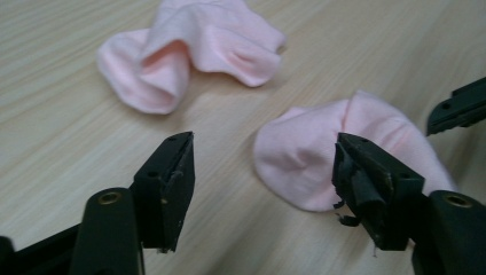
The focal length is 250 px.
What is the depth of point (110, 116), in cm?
13.9
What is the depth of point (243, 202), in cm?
12.7
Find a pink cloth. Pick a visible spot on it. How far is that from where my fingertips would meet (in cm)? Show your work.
Where the fingertips would meet: pixel (264, 154), depth ≈ 11.4 cm
Pink cloth: pixel (208, 33), depth ≈ 16.5 cm
Forward = object depth − fingertip depth = 16.5 − 11.4 = 5.1 cm
Right of the fingertips ≈ -3.3 cm
Down from the fingertips ≈ -7.7 cm
Distance = √(forward² + right² + down²) = √(5.1² + (-3.3)² + (-7.7)²) = 9.8 cm
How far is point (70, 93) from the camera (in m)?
0.143
